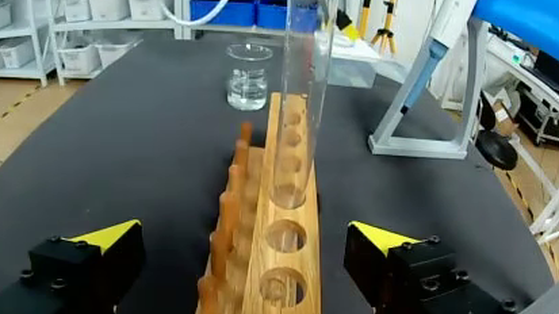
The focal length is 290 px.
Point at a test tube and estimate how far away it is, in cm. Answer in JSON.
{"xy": [311, 18], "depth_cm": 10.6}
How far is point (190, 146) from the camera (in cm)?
33.9
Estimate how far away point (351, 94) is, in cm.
48.6
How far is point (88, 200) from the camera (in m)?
0.25
